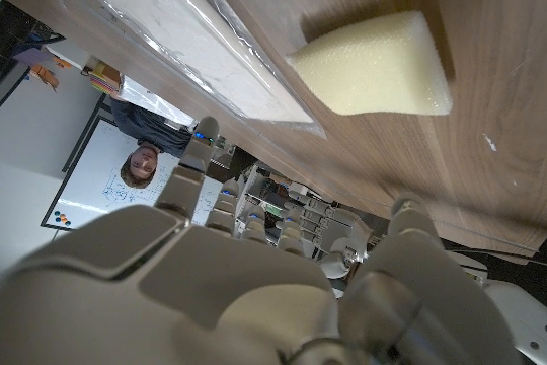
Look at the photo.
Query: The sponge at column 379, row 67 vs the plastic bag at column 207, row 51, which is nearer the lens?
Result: It looks like the sponge is nearer.
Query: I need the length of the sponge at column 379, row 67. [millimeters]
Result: I'd guess 95 mm.
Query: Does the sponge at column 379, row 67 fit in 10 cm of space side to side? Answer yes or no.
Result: Yes.
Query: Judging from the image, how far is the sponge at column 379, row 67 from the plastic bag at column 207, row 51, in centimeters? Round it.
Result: Roughly 20 cm in a straight line.
